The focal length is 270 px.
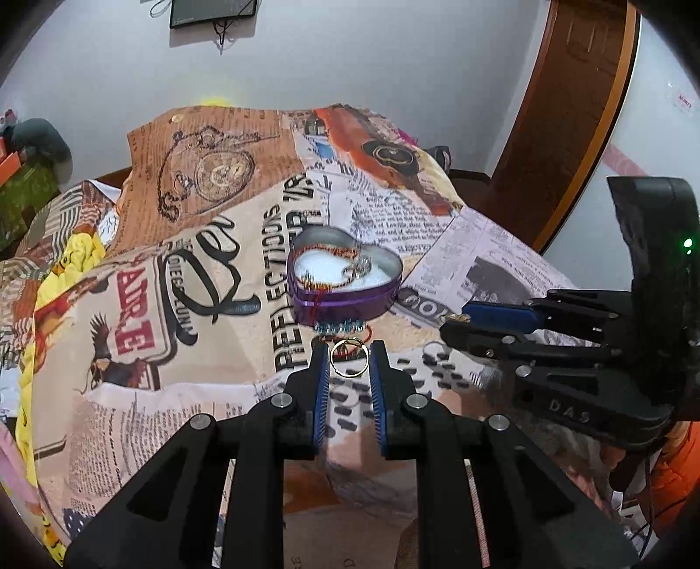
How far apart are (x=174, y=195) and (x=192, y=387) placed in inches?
16.06

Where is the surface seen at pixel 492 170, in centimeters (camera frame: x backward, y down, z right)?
(-191.0, -94.0, 120.0)

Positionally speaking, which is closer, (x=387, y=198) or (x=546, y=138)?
(x=387, y=198)

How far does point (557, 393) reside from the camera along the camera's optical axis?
74 mm

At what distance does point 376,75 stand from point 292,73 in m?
0.453

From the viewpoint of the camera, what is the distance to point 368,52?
102.2 centimetres

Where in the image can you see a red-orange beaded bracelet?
[337, 254]

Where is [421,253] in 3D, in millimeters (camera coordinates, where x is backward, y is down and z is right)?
(-295, -32, 81)

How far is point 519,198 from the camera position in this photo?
5.594 feet

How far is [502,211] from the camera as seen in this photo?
175.3 cm

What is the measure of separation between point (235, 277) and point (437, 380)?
0.657 feet

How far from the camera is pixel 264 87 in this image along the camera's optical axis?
102.2 centimetres

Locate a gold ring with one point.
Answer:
[349, 357]

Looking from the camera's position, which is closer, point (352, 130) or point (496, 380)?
point (496, 380)

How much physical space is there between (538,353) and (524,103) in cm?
222.2

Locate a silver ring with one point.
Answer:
[361,267]

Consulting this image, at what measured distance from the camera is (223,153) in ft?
1.551

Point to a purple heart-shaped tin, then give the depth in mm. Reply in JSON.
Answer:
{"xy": [350, 302], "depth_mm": 199}

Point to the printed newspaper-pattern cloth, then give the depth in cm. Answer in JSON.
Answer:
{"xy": [197, 394], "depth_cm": 14.9}

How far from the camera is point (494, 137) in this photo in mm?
1713

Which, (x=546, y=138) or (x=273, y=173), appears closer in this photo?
(x=273, y=173)

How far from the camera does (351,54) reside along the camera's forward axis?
1.013 m
